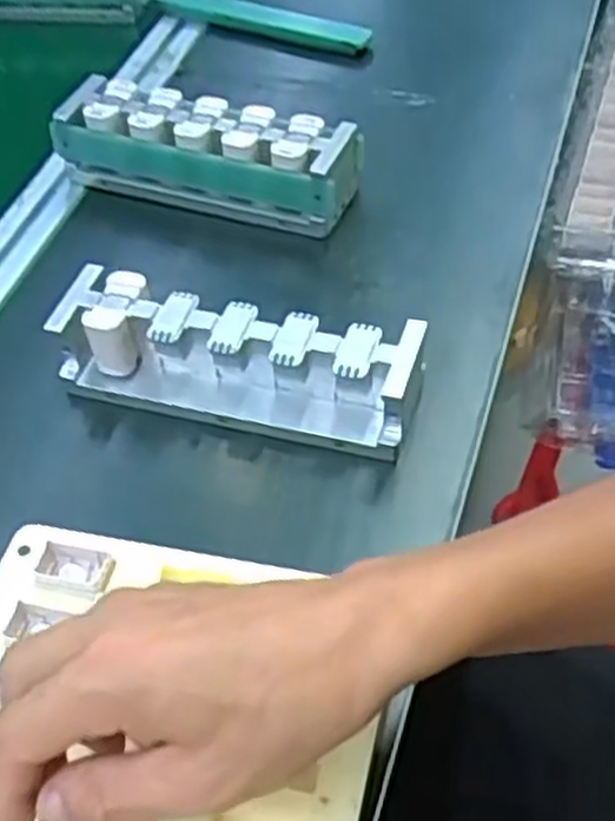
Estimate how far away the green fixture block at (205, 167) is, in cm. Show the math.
Edges: (49, 124), (359, 183)
Real span ≈ 20.2 cm
Span in the image = √((359 - 49)² + (183 - 124)²) = 316 px
Focal length ≈ 890 px
Depth = focal length · real span / span in the image = 890 · 20.2 / 316 = 56.9 cm
